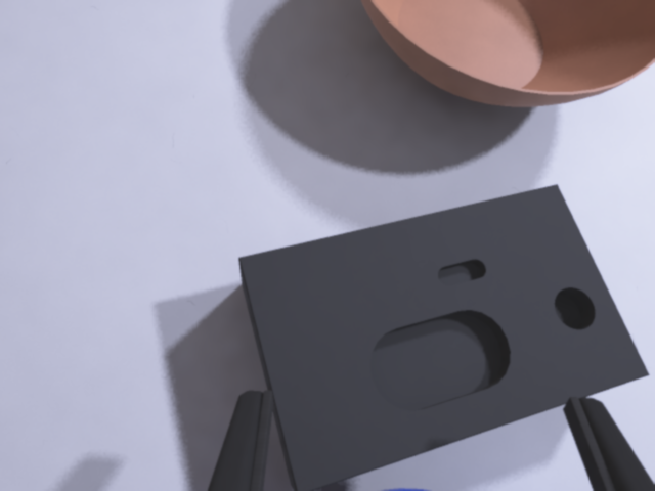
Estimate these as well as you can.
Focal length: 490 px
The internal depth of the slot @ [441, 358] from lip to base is 7 millimetres.
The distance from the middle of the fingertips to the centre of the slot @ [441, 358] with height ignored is 22 millimetres.
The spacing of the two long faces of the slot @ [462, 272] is 7 millimetres.
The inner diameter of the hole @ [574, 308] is 15 millimetres.
